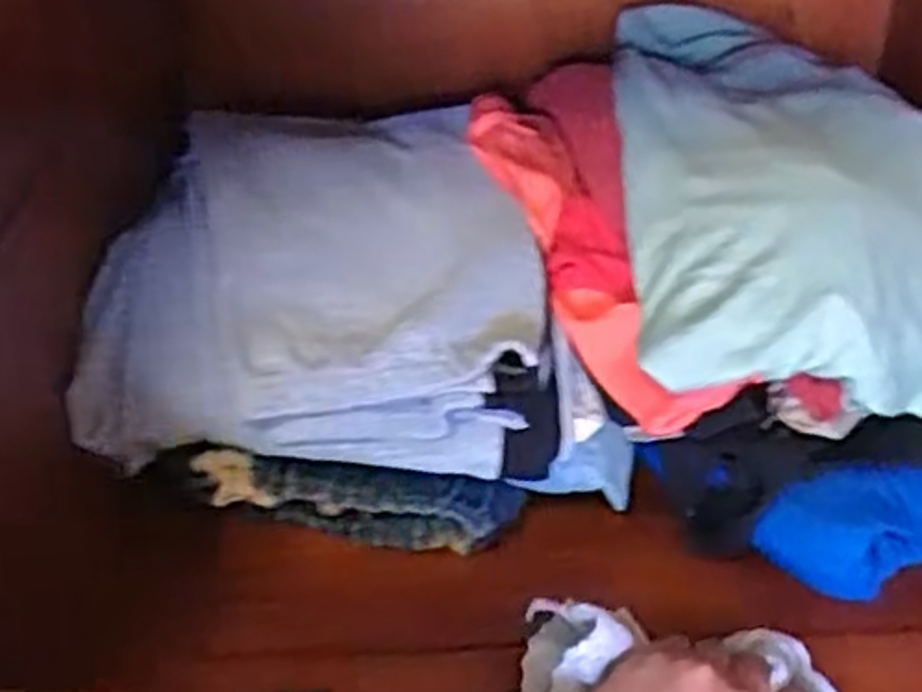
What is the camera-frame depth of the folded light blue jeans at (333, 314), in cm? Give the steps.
Edges: (82, 314), (545, 314)
Actual span across the line of sight ≈ 27.3 cm
Span in pixels = 545 − 82 = 463 px
Focal length ≈ 1120 px
Depth = focal length × actual span ÷ span in pixels = 1120 × 27.3 ÷ 463 = 66.0 cm
